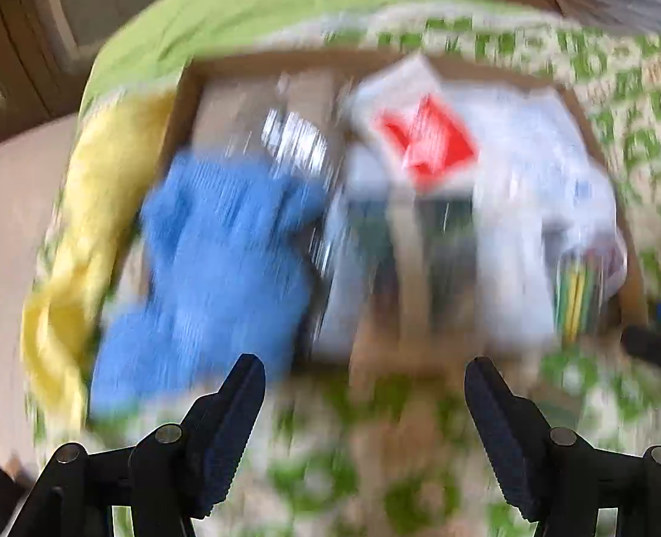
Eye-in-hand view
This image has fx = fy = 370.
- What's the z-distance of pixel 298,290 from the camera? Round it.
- 16 centimetres
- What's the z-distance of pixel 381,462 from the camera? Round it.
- 18 centimetres
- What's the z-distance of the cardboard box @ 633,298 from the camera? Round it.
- 20 centimetres
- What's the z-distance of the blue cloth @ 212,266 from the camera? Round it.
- 15 centimetres
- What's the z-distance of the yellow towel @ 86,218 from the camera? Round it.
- 19 centimetres
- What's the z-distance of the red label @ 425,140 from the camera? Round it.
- 20 centimetres
